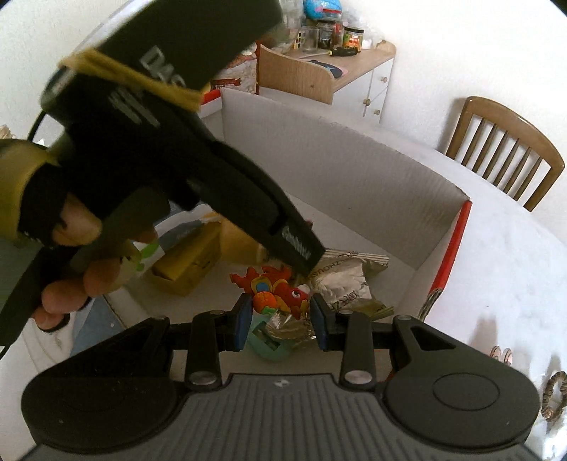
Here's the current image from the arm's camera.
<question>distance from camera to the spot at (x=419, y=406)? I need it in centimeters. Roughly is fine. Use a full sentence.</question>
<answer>The spot at (x=419, y=406) has a depth from the camera of 4 centimetres.</answer>
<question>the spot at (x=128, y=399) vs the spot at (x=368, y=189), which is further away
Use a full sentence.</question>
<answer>Ranking the spot at (x=128, y=399) and the spot at (x=368, y=189) by depth, the farther comes out as the spot at (x=368, y=189).</answer>
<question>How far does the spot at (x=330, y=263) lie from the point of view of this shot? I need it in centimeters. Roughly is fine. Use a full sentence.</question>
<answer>The z-distance from the camera to the spot at (x=330, y=263) is 21 centimetres.</answer>
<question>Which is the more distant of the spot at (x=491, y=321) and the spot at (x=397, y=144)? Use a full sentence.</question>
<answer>In this photo, of the spot at (x=491, y=321) and the spot at (x=397, y=144), the more distant one is the spot at (x=397, y=144).</answer>
